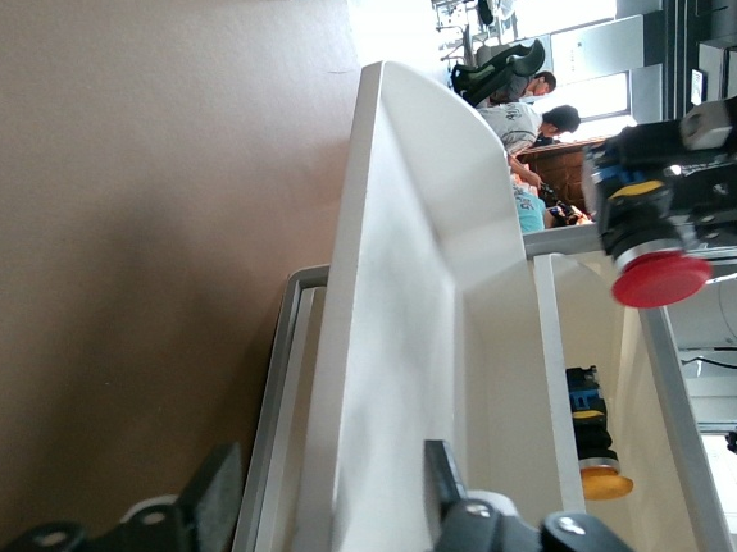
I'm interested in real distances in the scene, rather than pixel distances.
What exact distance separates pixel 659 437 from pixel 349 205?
0.249 m

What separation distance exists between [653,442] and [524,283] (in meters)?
0.139

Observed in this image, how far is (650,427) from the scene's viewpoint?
0.326 m

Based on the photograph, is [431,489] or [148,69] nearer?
[431,489]

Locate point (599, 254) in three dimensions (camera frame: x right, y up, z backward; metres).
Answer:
(0.175, 0.017, -0.377)

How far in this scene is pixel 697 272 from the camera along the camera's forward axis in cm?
25.0

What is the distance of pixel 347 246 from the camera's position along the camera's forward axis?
0.190 meters

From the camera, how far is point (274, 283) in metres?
0.431

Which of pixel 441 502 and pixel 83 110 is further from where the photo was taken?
pixel 83 110

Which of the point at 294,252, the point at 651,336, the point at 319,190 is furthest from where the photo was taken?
the point at 319,190

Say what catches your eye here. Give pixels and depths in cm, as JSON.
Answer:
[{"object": "red cap", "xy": [662, 278], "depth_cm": 25.8}]

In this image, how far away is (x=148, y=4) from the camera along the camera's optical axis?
1.034ft

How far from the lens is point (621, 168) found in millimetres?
282

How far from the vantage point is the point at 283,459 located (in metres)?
0.364

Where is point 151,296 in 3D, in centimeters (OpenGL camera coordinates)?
(-12.9, -1.2, -29.3)

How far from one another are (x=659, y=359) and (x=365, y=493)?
0.715 feet

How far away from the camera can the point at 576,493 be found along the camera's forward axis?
280 millimetres

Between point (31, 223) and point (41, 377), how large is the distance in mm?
71
